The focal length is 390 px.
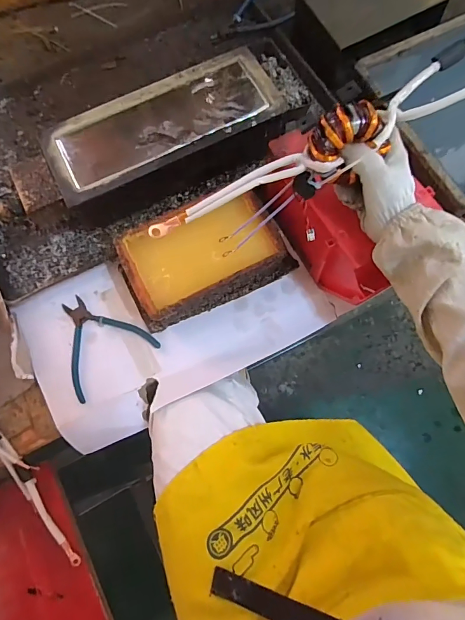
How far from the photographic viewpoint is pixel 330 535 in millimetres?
434

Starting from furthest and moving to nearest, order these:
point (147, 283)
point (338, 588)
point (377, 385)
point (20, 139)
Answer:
1. point (377, 385)
2. point (20, 139)
3. point (147, 283)
4. point (338, 588)

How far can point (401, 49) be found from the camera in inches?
24.46

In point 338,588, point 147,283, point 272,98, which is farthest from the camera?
point 272,98

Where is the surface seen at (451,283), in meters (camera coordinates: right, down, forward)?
(0.213, -0.026, 0.378)

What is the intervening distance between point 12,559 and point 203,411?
0.34 metres

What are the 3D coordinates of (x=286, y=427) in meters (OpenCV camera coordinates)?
(0.075, 0.164, 0.546)

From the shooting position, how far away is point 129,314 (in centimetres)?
56.1

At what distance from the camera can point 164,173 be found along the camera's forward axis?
59.9 cm

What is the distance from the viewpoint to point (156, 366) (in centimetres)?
53.7

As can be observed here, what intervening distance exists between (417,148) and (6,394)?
68.2cm

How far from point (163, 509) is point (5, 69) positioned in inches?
31.18

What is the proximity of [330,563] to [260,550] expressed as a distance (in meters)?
0.08

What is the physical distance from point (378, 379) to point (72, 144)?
1119mm

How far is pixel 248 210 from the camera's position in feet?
1.74

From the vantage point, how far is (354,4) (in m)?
0.63

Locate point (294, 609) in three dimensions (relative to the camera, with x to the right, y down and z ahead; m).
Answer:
(0.061, 0.296, 0.387)

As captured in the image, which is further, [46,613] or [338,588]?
[46,613]

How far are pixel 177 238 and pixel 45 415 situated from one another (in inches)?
12.03

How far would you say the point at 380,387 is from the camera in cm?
128.8

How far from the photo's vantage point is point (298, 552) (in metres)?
0.43

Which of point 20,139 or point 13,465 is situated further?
point 20,139

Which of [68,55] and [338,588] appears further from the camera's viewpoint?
[68,55]
